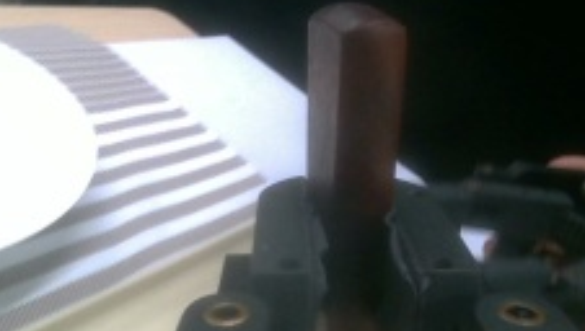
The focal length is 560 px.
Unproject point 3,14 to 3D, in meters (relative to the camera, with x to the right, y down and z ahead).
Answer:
(-0.257, -0.135, 0.503)

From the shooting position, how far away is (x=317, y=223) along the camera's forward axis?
0.089 m

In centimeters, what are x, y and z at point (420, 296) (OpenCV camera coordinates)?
(1.6, 1.7, 7.1)

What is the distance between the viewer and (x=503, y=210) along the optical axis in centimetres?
24.1

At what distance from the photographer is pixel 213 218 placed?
14.56 inches

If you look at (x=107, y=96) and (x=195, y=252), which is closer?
(x=195, y=252)

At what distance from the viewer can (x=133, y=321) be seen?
10.69 inches

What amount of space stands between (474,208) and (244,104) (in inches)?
12.53

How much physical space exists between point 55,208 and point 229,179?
161 millimetres

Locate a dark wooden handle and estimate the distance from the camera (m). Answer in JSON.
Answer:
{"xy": [355, 115], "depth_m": 0.083}

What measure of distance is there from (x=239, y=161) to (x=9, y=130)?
0.556 ft

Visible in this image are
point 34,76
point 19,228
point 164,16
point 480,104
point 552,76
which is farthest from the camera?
point 480,104

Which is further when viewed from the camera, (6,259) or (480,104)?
(480,104)

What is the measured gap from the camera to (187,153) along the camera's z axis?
41.8 cm

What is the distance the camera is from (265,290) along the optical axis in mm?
73

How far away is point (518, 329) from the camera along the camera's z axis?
6.5 cm

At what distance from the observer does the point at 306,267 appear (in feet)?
0.240
